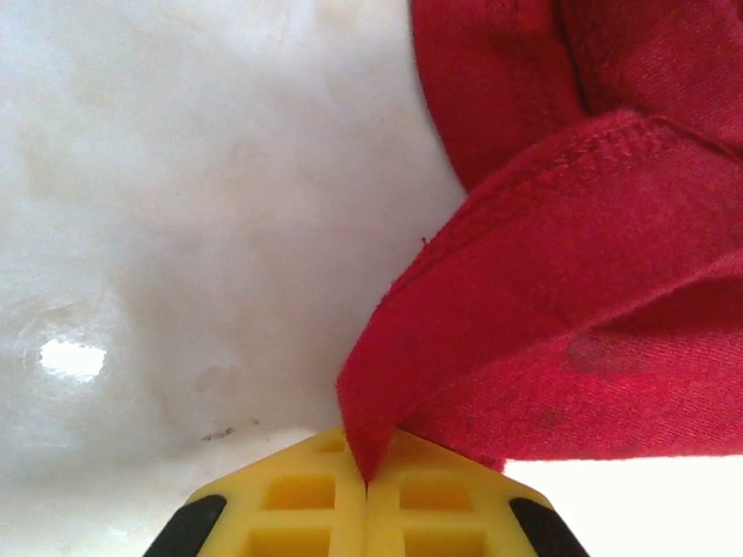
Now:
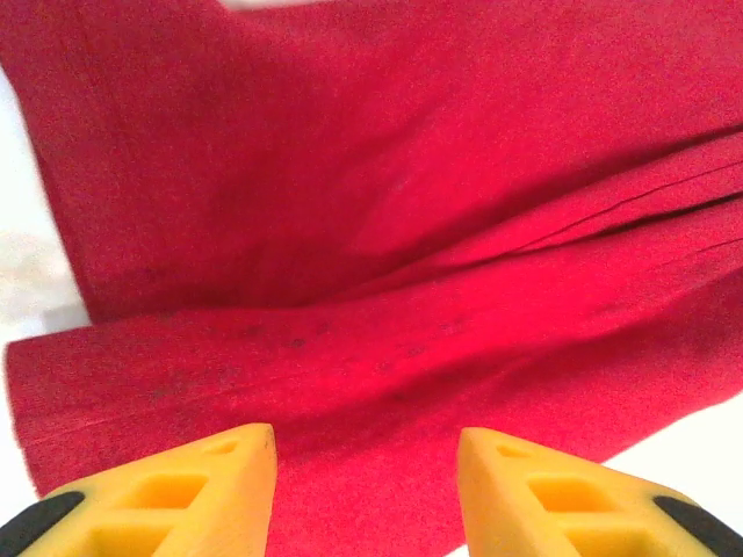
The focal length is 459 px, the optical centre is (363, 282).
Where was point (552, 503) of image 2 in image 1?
on the gripper
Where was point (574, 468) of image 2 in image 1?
on the gripper
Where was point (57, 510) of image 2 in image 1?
on the gripper
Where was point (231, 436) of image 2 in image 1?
on the gripper
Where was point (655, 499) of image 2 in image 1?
on the gripper
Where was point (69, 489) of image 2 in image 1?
on the gripper
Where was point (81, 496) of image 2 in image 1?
on the gripper
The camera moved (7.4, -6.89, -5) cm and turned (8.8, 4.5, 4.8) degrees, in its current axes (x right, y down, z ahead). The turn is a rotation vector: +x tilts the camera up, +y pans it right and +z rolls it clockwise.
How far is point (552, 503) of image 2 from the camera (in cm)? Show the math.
Same point in image 1: it moves with the camera, so can't triangulate
Depth by eye: about 7.3 cm
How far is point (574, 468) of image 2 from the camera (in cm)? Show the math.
Same point in image 1: it moves with the camera, so can't triangulate
Depth by eye: about 7.2 cm
